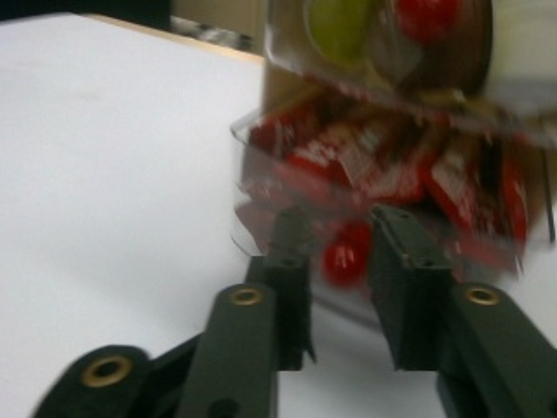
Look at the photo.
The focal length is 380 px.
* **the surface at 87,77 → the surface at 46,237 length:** 22.2 cm.
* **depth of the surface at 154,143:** 29.2 cm.
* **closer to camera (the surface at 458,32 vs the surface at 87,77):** The surface at 458,32.
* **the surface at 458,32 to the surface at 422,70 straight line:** 1.6 cm.
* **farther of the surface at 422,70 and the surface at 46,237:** The surface at 46,237.
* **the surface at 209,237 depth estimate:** 21.9 cm.
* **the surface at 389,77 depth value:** 13.1 cm.
